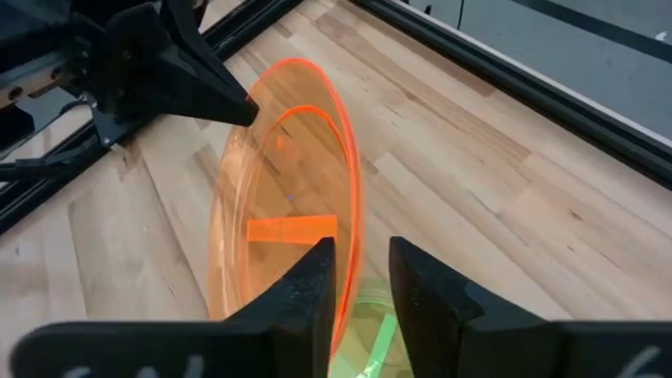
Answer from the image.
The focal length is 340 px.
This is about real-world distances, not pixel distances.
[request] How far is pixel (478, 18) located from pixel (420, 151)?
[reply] ~153.2 centimetres
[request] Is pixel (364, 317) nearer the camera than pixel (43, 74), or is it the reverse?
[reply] Pixel (43, 74)
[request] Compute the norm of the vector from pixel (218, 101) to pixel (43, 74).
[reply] ~7.6 centimetres
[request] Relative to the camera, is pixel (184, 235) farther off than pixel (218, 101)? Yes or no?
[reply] Yes
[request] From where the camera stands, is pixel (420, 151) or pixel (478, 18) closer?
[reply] Pixel (420, 151)
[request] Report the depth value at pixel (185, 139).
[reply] ~48.8 centimetres
